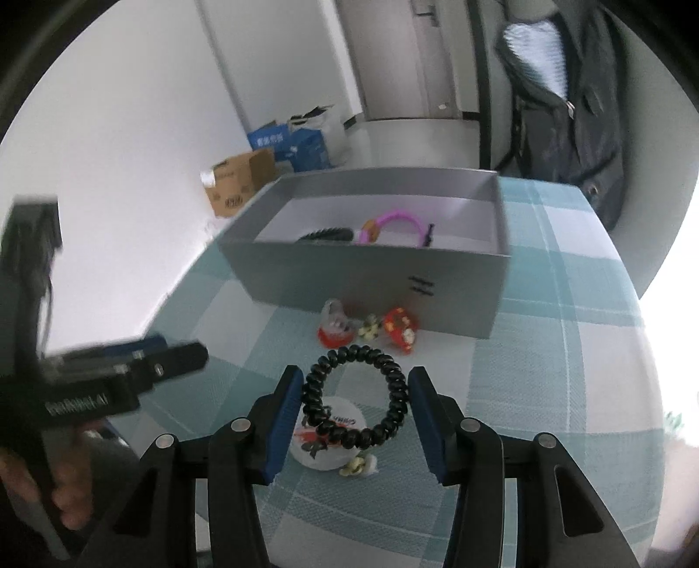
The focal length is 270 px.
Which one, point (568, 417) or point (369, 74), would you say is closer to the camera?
point (568, 417)

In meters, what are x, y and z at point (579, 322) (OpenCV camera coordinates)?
(0.147, 0.013, 0.132)

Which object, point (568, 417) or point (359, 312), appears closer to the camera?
point (568, 417)

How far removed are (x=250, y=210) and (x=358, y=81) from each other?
96.86 inches

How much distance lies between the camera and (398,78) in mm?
1674

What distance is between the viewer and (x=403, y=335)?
0.15 m

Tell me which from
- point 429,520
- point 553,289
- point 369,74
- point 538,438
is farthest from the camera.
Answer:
point 369,74

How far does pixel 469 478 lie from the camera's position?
52 mm

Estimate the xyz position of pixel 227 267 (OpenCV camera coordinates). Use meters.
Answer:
(-0.132, -0.036, 0.249)

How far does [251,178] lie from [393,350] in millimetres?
904

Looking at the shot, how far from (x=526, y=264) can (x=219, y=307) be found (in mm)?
254

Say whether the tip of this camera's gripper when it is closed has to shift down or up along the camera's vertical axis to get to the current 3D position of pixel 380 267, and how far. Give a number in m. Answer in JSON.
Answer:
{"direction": "up", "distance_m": 0.054}

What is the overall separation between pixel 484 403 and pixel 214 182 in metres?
1.08

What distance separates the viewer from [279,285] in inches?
6.97

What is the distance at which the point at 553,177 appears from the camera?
0.973 ft

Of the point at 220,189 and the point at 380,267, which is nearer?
the point at 380,267

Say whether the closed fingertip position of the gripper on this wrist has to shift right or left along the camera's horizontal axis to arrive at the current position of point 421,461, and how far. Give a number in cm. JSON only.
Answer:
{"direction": "right", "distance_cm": 3.0}

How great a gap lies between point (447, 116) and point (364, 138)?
0.83 metres

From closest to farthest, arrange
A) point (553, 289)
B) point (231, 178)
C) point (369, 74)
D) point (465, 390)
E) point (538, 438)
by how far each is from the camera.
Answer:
point (538, 438) → point (465, 390) → point (553, 289) → point (231, 178) → point (369, 74)

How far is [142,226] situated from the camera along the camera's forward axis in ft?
2.34

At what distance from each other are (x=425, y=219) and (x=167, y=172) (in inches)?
40.77

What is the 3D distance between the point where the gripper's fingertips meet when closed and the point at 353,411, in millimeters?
21

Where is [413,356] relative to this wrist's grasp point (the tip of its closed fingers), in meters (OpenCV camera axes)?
(0.031, -0.006, 0.020)

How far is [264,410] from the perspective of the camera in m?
0.08

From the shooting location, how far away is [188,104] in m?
0.70

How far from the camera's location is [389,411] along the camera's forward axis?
0.11m

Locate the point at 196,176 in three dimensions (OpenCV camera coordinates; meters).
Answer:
(-0.657, -0.518, 0.873)
